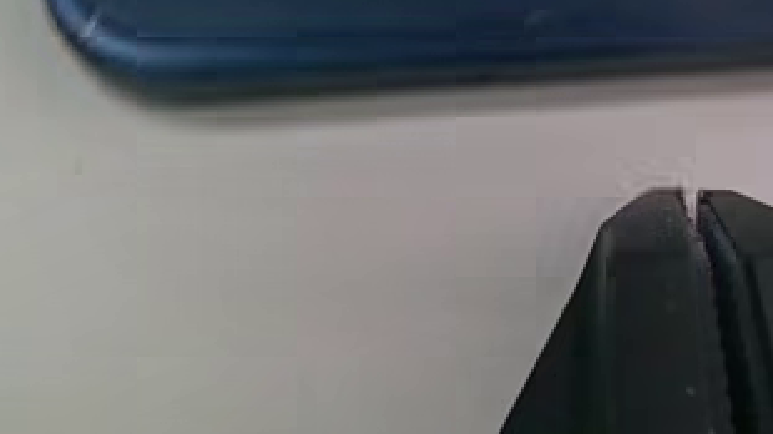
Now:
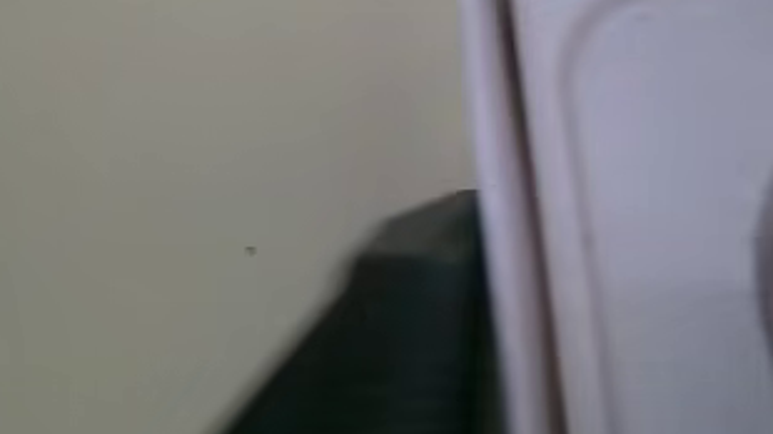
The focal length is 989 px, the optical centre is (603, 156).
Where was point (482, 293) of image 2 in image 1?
on the gripper
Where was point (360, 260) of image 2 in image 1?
on the gripper
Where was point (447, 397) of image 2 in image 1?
on the gripper
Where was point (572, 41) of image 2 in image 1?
out of view
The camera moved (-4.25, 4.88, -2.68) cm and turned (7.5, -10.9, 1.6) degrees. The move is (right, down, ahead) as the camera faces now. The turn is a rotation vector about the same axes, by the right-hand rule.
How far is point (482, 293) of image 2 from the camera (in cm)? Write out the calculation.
In image 1: it moves with the camera, so can't triangulate
Depth ≈ 8.2 cm
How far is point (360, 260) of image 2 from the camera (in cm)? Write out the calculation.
In image 1: it moves with the camera, so can't triangulate
Depth ≈ 7.5 cm
